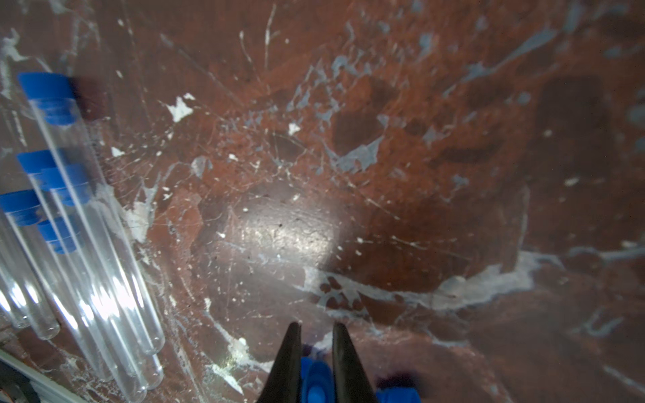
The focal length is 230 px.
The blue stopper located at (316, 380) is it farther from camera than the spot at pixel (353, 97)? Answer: Yes
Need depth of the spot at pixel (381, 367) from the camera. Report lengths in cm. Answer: 10.7 centimetres
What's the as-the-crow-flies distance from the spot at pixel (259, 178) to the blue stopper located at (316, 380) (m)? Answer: 0.096 metres
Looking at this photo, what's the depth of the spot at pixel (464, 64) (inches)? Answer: 2.5 inches
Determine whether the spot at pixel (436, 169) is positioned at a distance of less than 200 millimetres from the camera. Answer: Yes
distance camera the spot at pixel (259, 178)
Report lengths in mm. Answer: 95 millimetres
